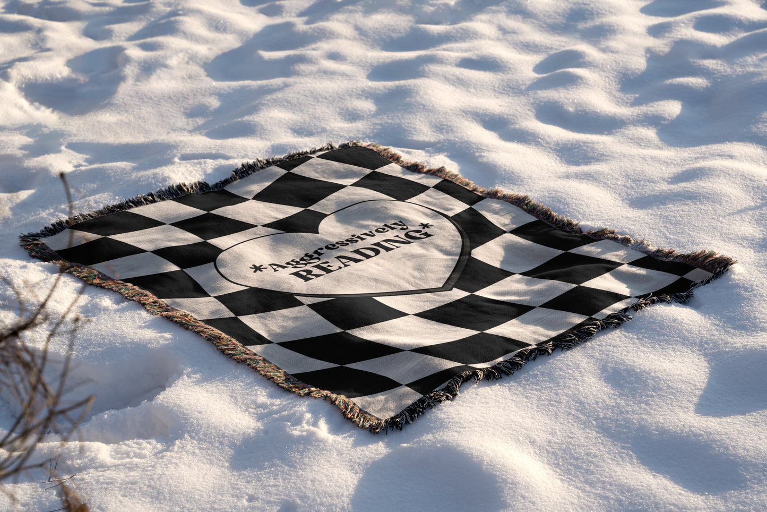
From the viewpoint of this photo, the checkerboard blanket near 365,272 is 2.32 m away.
